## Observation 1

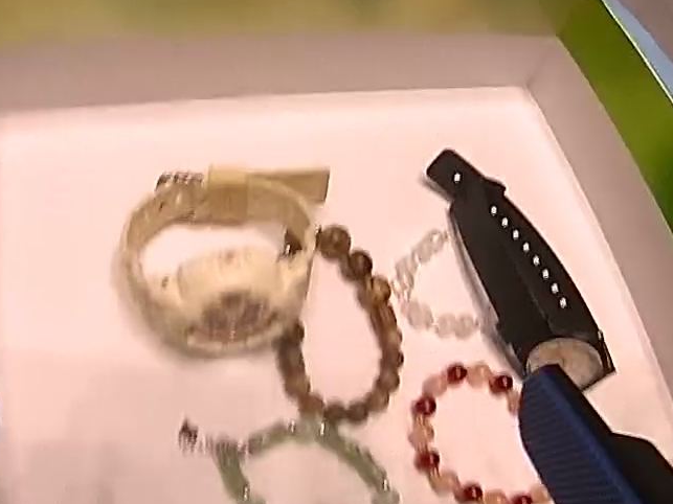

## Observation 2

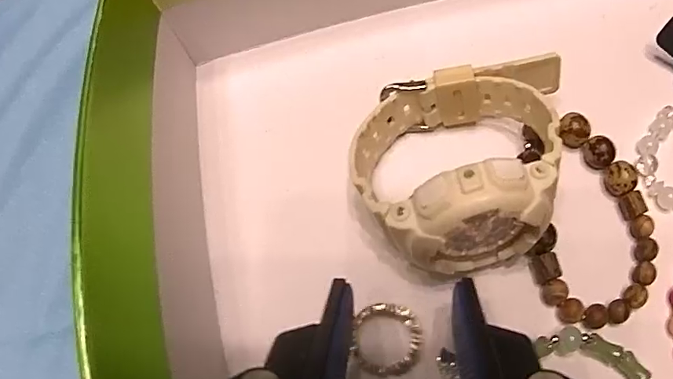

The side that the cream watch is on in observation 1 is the left.
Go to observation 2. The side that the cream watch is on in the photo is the right.
